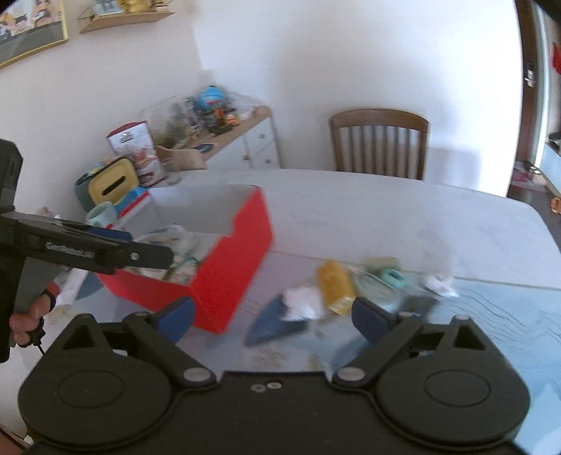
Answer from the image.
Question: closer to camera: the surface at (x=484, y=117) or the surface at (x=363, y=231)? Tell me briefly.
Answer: The surface at (x=363, y=231) is closest.

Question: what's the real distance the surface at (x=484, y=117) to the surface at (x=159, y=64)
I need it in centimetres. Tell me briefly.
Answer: Looks like 154.6 cm.

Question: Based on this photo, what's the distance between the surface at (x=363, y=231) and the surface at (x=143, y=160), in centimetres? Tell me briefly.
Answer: About 72.3 cm.

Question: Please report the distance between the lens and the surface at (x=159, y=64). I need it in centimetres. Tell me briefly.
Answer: 93.8 cm or so.

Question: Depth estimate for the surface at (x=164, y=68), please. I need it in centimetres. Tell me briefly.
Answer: It's roughly 97.2 cm from the lens.

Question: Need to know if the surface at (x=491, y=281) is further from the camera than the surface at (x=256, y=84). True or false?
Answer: false

